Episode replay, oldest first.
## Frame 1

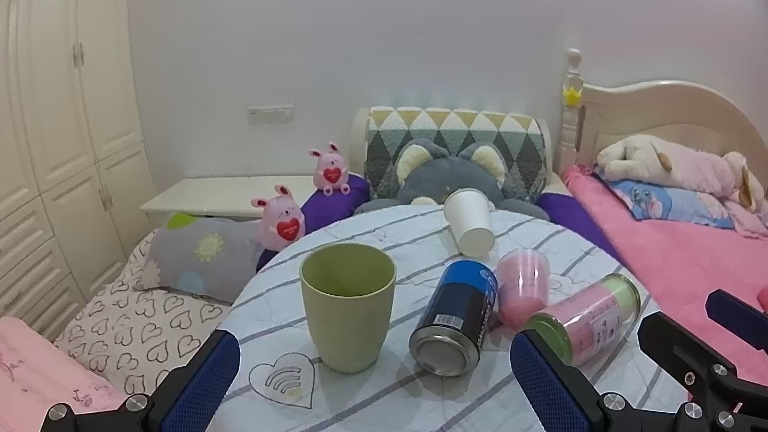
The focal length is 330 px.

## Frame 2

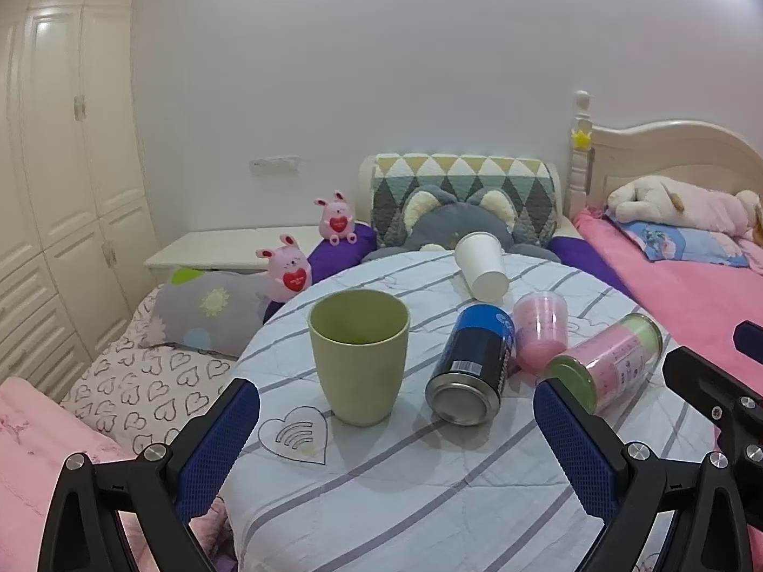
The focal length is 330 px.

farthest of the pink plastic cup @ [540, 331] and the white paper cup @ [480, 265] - The white paper cup
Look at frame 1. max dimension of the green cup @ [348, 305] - 120 mm
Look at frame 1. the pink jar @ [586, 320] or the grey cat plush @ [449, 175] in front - The pink jar
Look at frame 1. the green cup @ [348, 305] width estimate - 69 mm
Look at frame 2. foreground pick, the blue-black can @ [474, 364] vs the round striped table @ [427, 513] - The round striped table
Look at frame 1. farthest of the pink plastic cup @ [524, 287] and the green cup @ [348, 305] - The pink plastic cup
